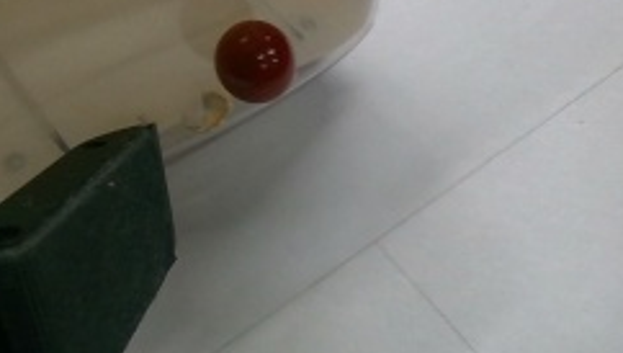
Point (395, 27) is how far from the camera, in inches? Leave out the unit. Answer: 8.6
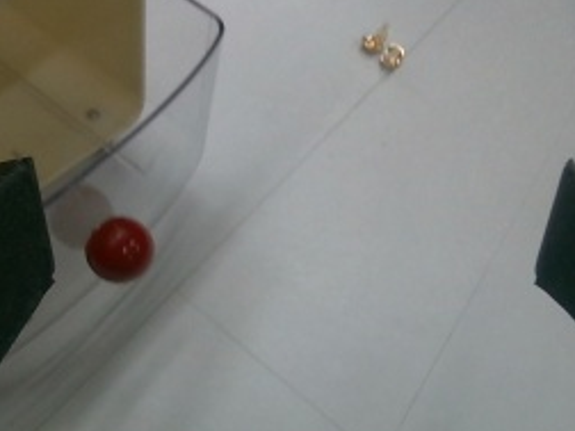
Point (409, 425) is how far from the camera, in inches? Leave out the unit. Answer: 7.0
